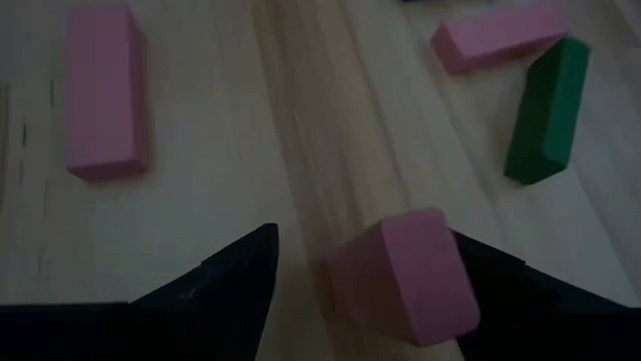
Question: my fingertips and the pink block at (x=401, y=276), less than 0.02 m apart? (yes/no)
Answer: No

